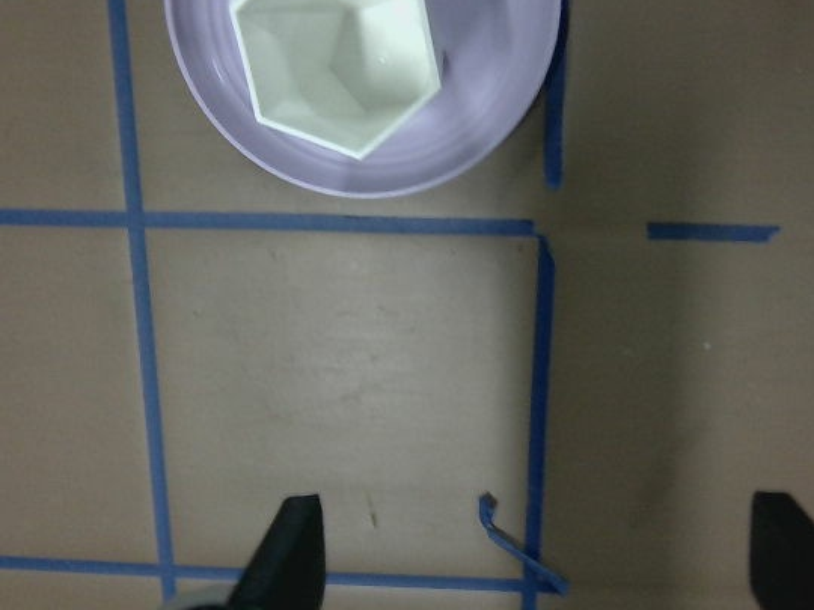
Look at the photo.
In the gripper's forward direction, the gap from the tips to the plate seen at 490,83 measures 22.5 centimetres.
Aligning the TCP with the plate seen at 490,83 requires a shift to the left.
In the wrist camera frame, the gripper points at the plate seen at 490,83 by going up.
